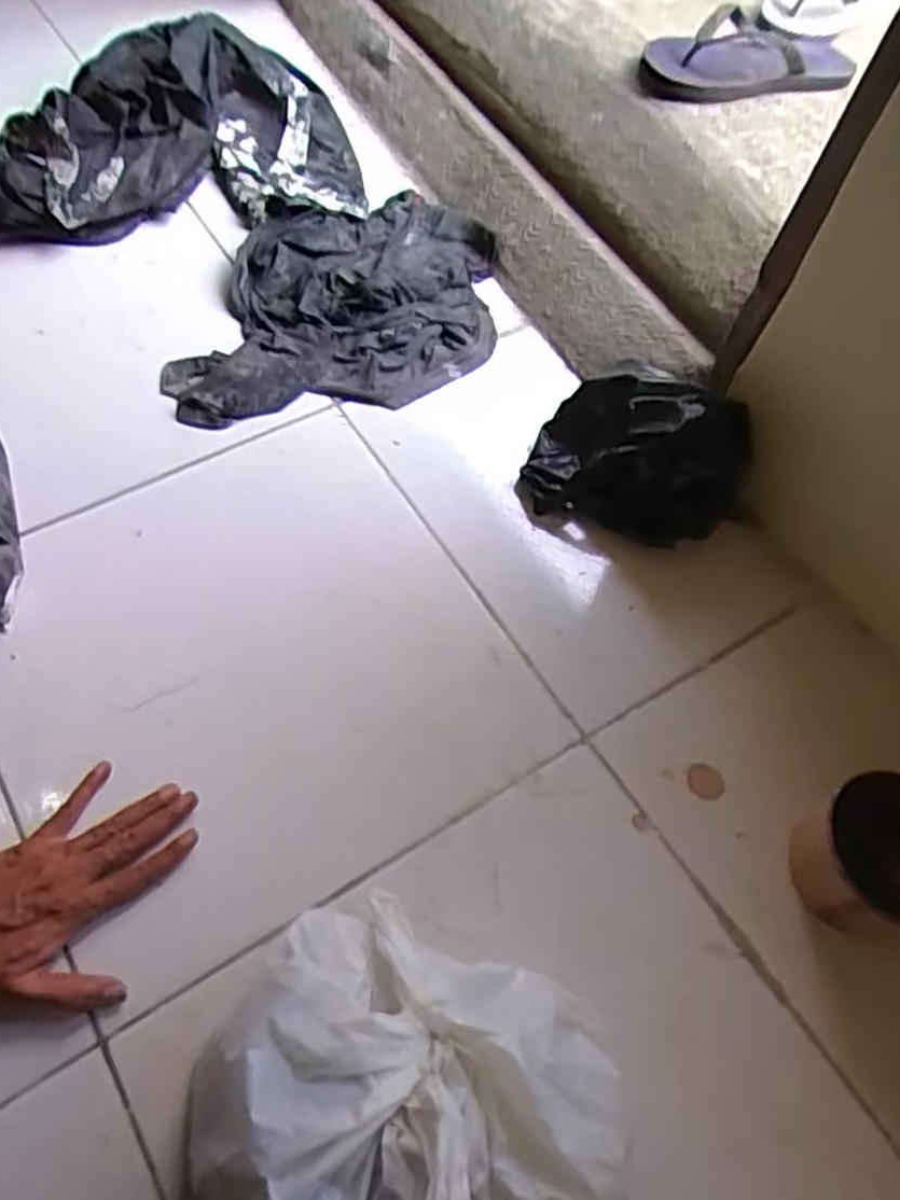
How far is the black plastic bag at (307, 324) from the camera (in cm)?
87.3
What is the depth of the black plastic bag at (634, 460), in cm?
74.7
